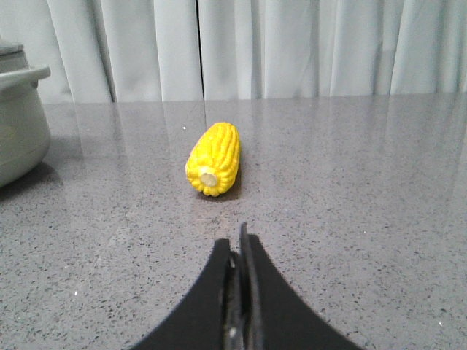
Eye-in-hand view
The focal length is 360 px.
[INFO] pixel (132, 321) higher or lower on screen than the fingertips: lower
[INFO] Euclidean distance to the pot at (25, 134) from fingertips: 36 cm
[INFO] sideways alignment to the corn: left by 2 cm
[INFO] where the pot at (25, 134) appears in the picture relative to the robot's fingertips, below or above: above
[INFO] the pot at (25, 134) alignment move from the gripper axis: left by 23 cm, then down by 3 cm
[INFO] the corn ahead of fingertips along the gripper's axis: 22 cm
